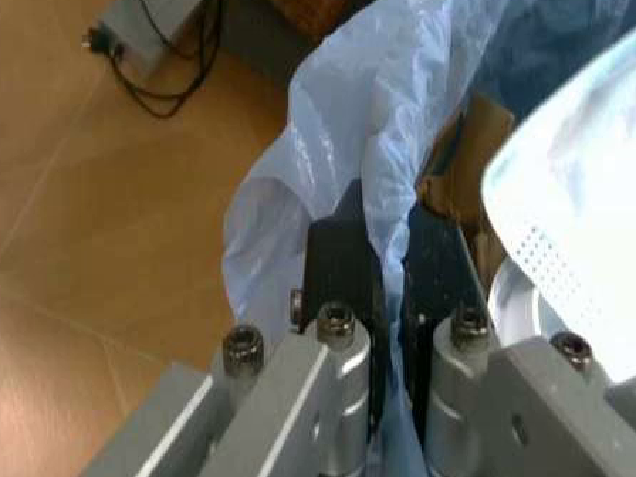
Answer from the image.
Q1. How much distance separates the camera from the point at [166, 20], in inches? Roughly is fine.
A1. Looks like 41 in.

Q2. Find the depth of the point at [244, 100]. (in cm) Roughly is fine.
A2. Maybe 111 cm.

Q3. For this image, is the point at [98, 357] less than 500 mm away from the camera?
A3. no

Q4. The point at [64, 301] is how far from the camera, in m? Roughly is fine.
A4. 0.82 m, roughly.

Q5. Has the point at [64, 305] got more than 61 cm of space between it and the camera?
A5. yes

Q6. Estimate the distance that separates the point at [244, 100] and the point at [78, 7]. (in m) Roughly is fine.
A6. My estimate is 0.38 m.

